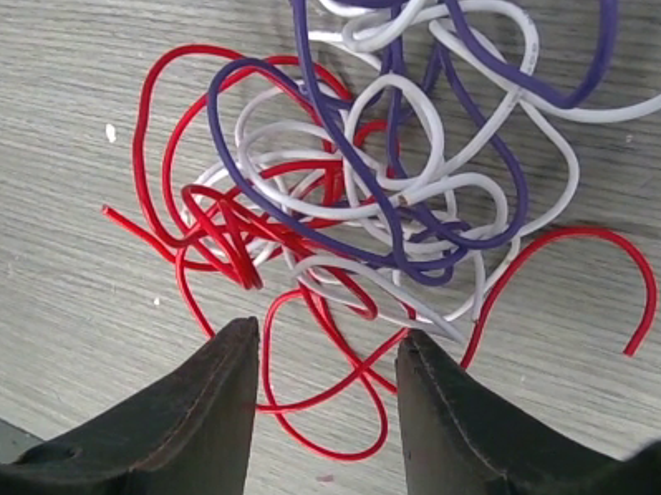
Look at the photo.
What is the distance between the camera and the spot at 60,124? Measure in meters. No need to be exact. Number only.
0.20
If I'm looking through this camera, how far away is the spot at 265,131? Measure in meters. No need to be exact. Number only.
0.16
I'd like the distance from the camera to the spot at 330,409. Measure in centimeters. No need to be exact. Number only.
21
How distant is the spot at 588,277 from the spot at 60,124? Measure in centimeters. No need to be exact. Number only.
16
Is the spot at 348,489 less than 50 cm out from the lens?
yes
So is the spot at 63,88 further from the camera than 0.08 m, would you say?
yes
